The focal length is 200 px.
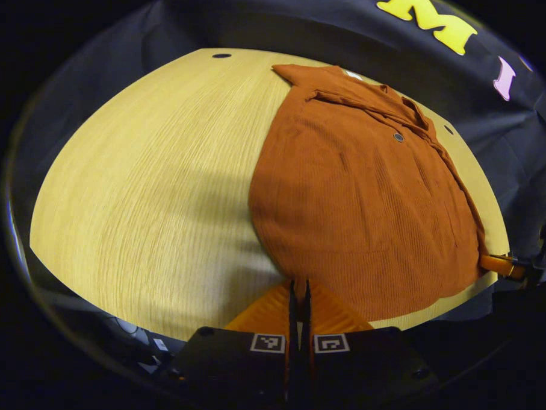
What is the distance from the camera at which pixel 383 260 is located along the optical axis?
0.157 meters

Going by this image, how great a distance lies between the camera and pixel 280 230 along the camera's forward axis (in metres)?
0.159

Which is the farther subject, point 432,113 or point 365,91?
point 432,113

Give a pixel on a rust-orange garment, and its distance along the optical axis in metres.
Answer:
(365,196), 0.189 metres

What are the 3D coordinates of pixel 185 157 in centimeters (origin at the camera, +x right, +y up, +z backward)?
(-9.2, 5.4, -18.0)

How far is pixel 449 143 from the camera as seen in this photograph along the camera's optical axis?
36.3cm

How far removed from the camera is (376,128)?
0.262m

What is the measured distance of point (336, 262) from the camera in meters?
0.153

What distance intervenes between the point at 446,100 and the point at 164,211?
32.96 inches

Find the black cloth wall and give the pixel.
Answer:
(292,26)

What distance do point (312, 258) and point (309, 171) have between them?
0.325 ft

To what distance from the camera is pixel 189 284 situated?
12.8 cm

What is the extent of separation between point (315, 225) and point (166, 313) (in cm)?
15.6

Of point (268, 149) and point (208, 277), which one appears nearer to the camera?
point (208, 277)

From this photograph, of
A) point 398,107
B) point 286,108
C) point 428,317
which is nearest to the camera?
point 428,317

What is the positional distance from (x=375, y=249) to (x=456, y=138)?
26.75 inches

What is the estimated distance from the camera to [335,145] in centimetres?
21.9

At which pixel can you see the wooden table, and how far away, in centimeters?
[160,184], 16.2 centimeters

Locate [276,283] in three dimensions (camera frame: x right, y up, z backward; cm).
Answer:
(0.1, -7.0, -14.1)

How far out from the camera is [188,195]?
162 mm
